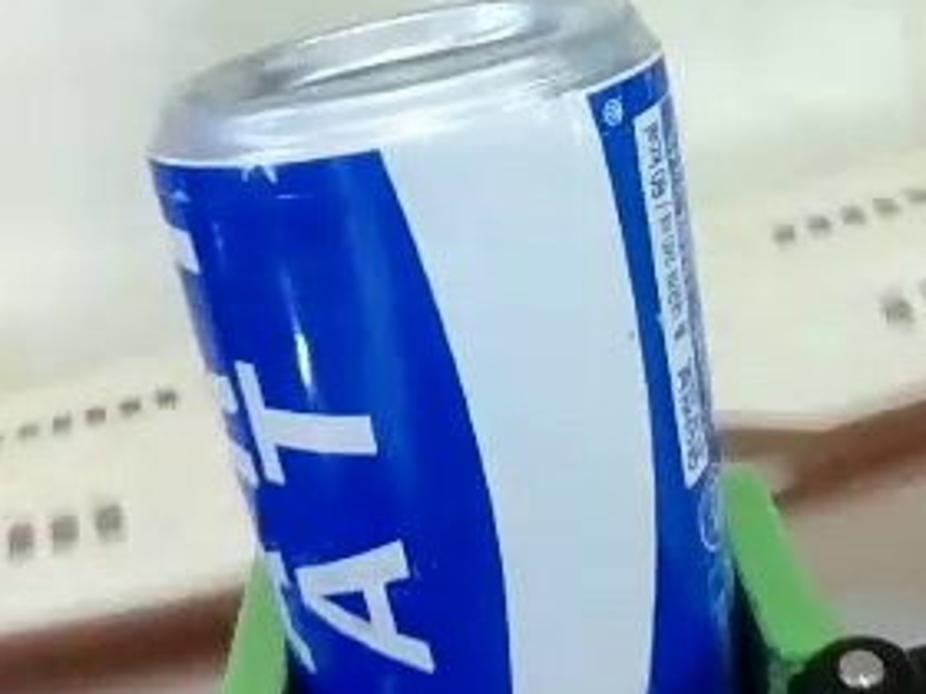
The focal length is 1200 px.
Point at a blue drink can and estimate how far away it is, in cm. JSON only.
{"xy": [428, 209], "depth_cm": 9.7}
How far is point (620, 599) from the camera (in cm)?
10.8
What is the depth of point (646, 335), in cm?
10.5
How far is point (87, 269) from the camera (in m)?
0.393
